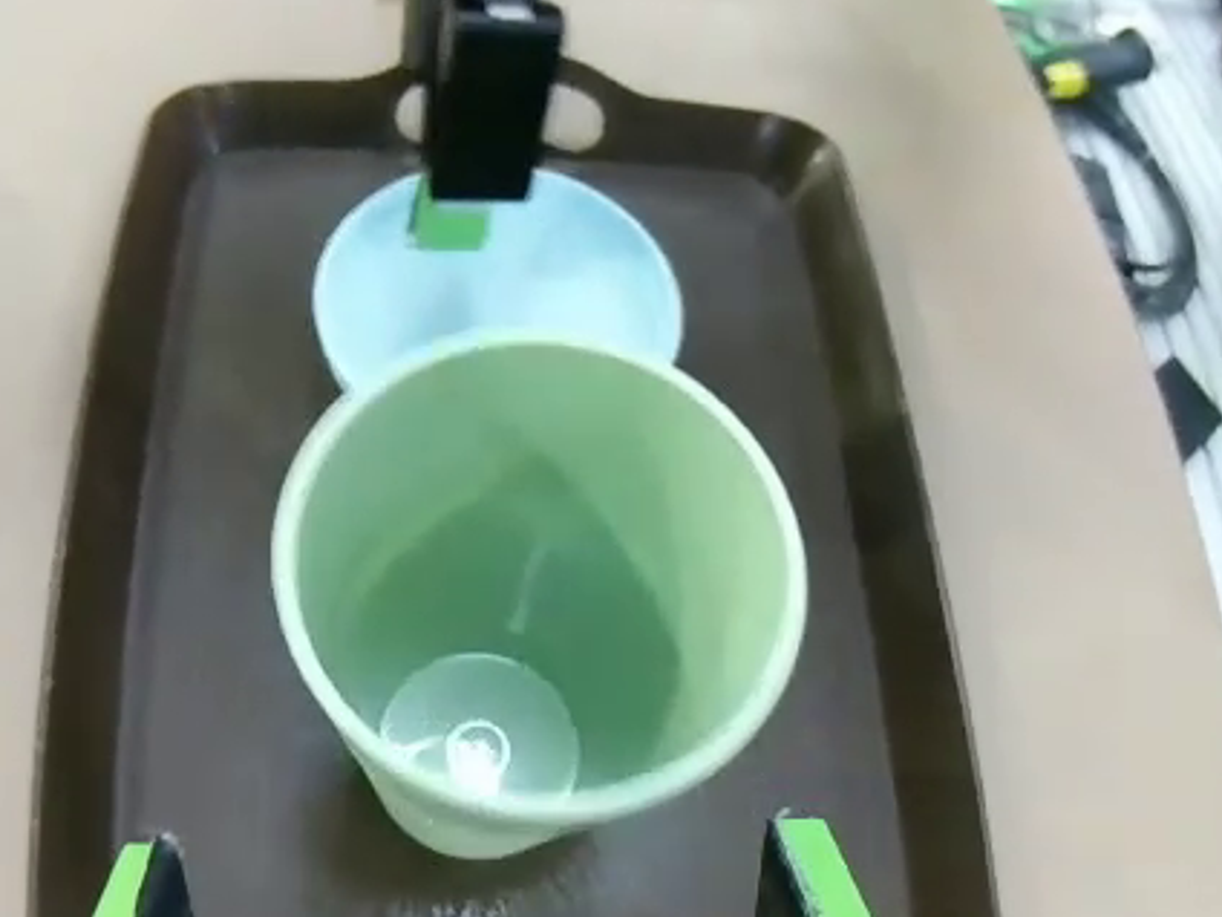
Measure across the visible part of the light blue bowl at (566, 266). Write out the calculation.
True size ≈ 11.3 cm
Edges: (314, 288), (665, 259)
Apparent size = √((665 - 314)² + (288 - 259)²) = 352 px
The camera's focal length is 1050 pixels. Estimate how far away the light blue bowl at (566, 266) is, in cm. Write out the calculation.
Depth = focal length × true size / apparent size = 1050 × 11.3 / 352 = 33.7 cm
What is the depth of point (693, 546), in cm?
20.9
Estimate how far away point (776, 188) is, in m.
0.43
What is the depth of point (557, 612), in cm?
28.1
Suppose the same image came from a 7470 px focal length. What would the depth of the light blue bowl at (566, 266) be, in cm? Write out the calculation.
Depth = focal length × true size / apparent size = 7470 × 11.3 / 352 = 239.8 cm
